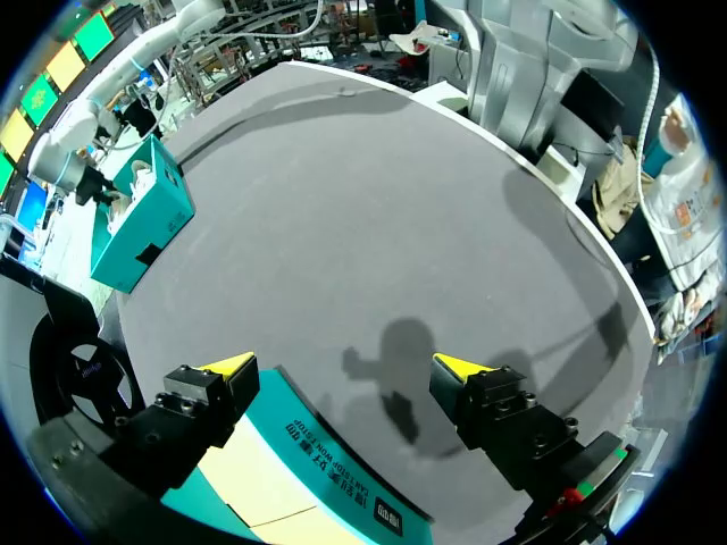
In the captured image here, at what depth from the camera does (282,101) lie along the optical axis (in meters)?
0.580

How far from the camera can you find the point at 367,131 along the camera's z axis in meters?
0.471

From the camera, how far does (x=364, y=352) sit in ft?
1.053

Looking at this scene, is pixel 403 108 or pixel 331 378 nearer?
pixel 331 378

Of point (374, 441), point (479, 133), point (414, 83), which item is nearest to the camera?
point (374, 441)

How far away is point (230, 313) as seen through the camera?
0.366 m

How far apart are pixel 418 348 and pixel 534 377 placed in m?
0.202

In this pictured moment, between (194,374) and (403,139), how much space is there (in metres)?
0.524

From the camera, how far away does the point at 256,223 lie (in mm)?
420

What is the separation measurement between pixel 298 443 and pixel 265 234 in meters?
0.338

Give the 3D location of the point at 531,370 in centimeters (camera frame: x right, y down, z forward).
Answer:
(26.8, 15.1, 27.2)

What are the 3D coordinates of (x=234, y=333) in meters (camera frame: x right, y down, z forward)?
(-0.200, 0.101, 0.353)

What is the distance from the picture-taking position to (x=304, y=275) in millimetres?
371

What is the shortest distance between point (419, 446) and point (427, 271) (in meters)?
0.260

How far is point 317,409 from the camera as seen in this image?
0.983 feet

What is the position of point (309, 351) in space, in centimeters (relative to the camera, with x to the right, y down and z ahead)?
(-6.6, 11.5, 33.0)

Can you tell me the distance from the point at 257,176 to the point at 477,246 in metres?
0.457

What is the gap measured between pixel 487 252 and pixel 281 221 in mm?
358

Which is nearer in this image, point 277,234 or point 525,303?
point 525,303

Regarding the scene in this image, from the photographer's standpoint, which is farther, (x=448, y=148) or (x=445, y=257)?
(x=448, y=148)

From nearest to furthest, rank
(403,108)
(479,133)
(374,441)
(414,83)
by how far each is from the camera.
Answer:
(374,441) < (479,133) < (403,108) < (414,83)

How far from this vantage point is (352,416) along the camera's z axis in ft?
0.956

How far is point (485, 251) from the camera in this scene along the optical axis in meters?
0.346
